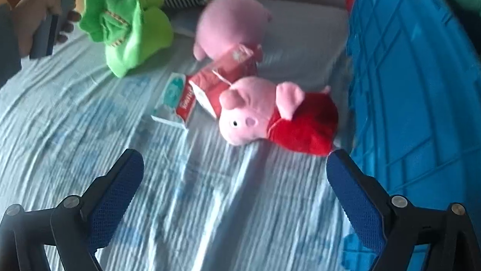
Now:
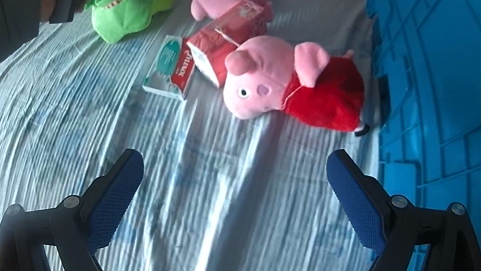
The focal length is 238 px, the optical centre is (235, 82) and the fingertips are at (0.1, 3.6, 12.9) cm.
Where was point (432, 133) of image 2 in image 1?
[382, 155]
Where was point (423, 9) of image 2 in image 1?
[381, 50]
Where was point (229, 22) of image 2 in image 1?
[224, 65]
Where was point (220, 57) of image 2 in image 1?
[216, 94]
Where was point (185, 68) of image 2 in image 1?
[187, 102]
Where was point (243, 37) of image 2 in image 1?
[236, 77]
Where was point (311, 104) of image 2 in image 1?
[290, 133]
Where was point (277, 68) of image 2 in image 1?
[262, 104]
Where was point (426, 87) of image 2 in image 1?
[380, 117]
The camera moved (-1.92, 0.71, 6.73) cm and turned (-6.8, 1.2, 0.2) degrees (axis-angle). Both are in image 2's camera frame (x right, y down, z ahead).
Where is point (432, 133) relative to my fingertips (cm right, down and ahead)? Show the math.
Same point in image 1: (382, 155)
Lens distortion: too large to triangulate
Depth ≈ 14.5 cm
Right of the camera ≈ 16.5 cm
Down from the camera ≈ 4.3 cm
From the fingertips = (right, down, depth) − fingertips = (16.5, 4.3, 14.5) − (0.1, 3.6, 12.9) = (16.4, 0.7, 1.6) cm
Between the fingers? no
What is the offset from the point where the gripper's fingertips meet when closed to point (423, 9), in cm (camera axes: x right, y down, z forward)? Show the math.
Same point in image 1: (381, 50)
Lens distortion: too large to triangulate
Depth ≈ 17.6 cm
Right of the camera ≈ 19.0 cm
Down from the camera ≈ -7.4 cm
From the fingertips = (right, down, depth) − fingertips = (19.0, -7.4, 17.6) − (0.1, 3.6, 12.9) = (18.9, -11.0, 4.7) cm
Between the fingers? no
